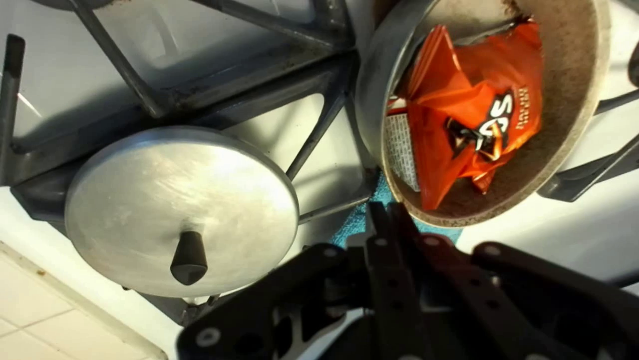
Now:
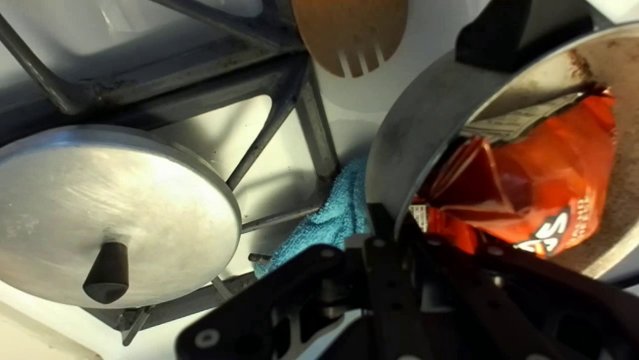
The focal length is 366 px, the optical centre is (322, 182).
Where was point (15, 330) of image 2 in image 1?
[95, 324]
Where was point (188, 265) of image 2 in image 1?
[253, 253]
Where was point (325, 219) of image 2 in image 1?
hidden
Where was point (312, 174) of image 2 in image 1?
[358, 168]
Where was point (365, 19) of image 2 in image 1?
hidden
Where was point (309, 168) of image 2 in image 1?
[355, 162]
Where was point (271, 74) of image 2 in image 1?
[323, 74]
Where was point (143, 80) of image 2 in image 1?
[214, 86]
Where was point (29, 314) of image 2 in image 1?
[107, 309]
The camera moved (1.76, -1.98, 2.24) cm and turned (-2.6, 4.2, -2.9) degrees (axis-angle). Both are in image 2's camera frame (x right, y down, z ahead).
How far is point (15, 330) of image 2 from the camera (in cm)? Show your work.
Same point in image 1: (95, 324)
Lens distortion: small
With the camera's turn undone = (95, 324) rotated by (2.6, -4.2, 2.9) degrees = (53, 299)
Parallax in x = 53 - 15 = 38 px
Pixels from centre = 53 - 322 = -269 px
Depth = (focal length · move right - pixels from centre · move ahead) / parallax = (366 · 1.76 - (-269) · 2.24) / 38 = (644.16 - (-602.56)) / 38 = 1246.72 / 38 = 32.8 cm
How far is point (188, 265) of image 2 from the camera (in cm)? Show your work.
Same point in image 1: (253, 253)
Lens distortion: small
With the camera's turn undone = (253, 253) rotated by (2.6, -4.2, 2.9) degrees = (222, 233)
Parallax in x = 222 - 188 = 34 px
Pixels from centre = 222 - 322 = -100 px
Depth = (focal length · move right - pixels from centre · move ahead) / parallax = (366 · 1.76 - (-100) · 2.24) / 34 = (644.16 - (-224)) / 34 = 868.16 / 34 = 25.5 cm
